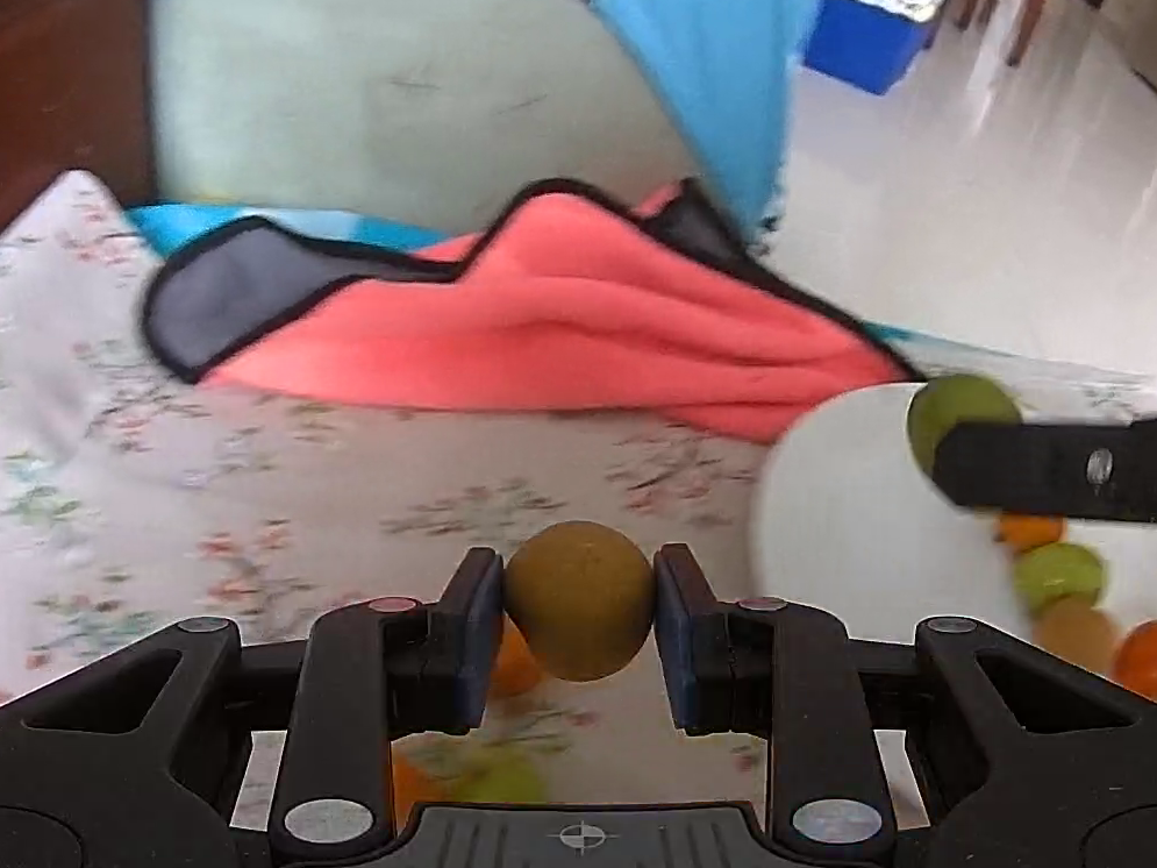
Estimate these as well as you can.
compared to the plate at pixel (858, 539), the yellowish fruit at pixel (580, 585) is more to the left in this shot.
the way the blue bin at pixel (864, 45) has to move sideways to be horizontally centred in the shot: left.
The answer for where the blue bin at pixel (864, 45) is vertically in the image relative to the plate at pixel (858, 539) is up.
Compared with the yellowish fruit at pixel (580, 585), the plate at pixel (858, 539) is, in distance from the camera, farther.
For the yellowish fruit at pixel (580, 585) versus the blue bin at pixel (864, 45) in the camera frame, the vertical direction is down.
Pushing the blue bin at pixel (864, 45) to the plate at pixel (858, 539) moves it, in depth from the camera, closer
